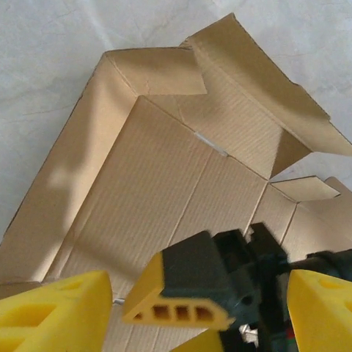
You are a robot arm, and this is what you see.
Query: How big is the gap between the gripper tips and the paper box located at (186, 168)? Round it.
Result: 15 cm
